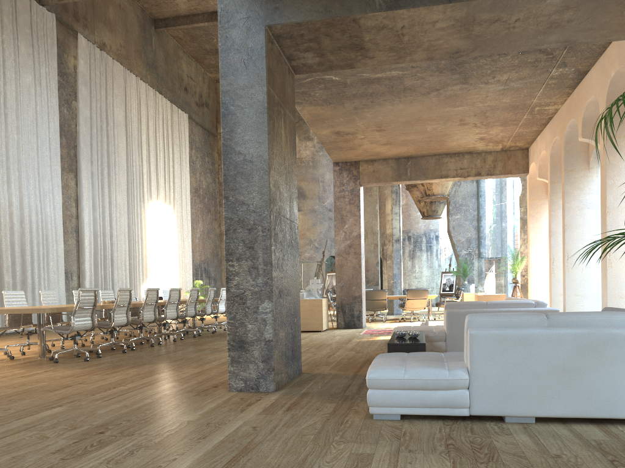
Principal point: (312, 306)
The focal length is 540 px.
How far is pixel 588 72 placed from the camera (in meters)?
7.44

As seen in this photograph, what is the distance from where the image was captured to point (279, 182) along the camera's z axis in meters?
5.13

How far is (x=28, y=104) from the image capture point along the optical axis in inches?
541

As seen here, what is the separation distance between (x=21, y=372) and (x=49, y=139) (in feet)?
33.5

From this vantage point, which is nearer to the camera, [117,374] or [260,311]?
[260,311]

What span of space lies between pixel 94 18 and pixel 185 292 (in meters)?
10.1

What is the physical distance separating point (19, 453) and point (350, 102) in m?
7.06

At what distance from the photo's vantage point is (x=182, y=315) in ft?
36.8

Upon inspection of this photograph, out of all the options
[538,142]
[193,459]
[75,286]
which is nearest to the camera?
[193,459]

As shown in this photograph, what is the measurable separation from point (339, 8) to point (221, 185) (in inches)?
924

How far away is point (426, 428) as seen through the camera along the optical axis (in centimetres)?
347

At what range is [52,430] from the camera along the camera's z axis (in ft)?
11.9

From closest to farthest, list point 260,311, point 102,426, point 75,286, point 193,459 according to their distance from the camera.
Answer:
1. point 193,459
2. point 102,426
3. point 260,311
4. point 75,286

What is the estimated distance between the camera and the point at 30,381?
5765 mm

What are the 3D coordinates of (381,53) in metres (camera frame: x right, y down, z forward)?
(0.68, -2.53, 5.35)

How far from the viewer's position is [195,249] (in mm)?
24169

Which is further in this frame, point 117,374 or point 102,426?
point 117,374

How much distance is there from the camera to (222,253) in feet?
89.8

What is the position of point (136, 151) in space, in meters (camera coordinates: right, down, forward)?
(-6.21, -5.48, 18.92)

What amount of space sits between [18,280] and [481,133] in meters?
11.3

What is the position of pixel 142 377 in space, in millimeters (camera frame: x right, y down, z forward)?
(-1861, 780, 5874)

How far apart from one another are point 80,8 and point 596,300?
16.4m

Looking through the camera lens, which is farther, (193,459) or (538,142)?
(538,142)
